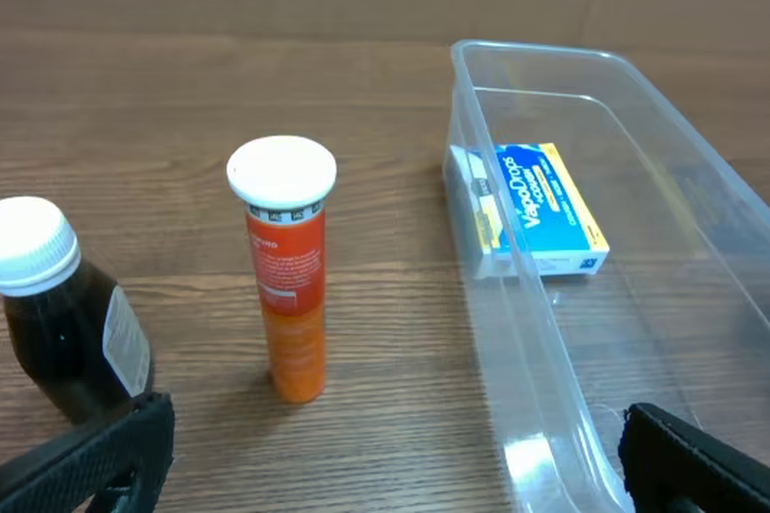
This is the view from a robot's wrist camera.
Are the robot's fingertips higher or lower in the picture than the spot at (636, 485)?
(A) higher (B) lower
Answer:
A
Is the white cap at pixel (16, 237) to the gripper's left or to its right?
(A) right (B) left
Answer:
B
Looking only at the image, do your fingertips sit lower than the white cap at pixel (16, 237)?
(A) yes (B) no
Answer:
A
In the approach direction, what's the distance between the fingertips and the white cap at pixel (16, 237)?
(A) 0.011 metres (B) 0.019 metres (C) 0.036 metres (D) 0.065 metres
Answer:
D
